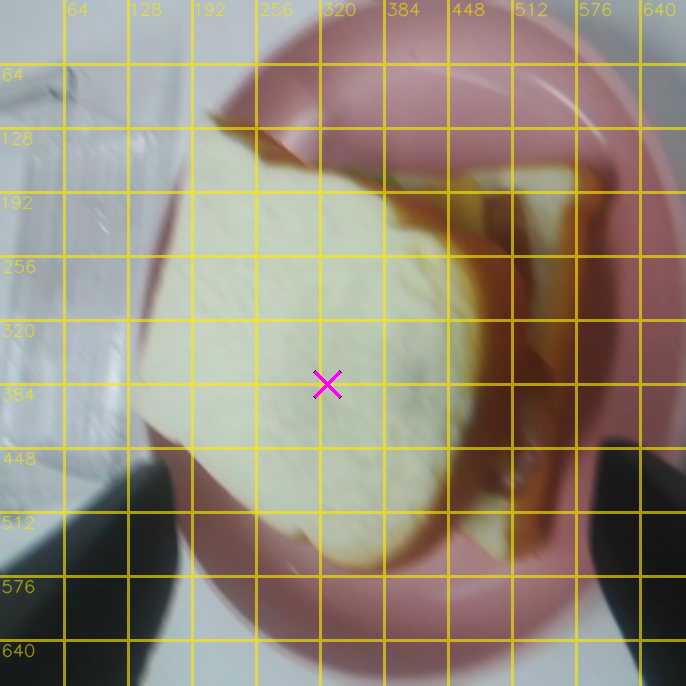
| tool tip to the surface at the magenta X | 7 centimeters. |
